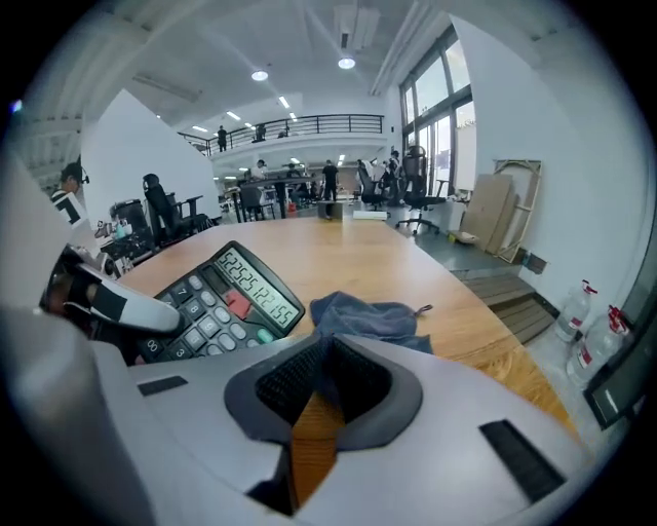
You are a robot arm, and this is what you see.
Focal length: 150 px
### Find the depth of pixel (276,298). Answer in cm. Tell me briefly.
15.2 centimeters.

### Guess how far pixel (465,270) is from the lens. Answer in cm. Tell me briefly.
About 113.9 centimeters.

### the depth at the calculator located at (222,299) in cm? Answer in a sentence.
Its depth is about 12.9 centimeters.

### How far from the camera would you say the cloth located at (369,316) is in cm? Tell me briefly.
Approximately 16.1 centimeters.

### Distance of the calculator located at (222,299) relative to the cloth located at (369,316) in cm? Tell me briefly.
Roughly 15.2 centimeters.

### Which is farther away in this picture, pixel (448,259) or pixel (430,203)? Answer in a sentence.
The farther one is pixel (430,203).

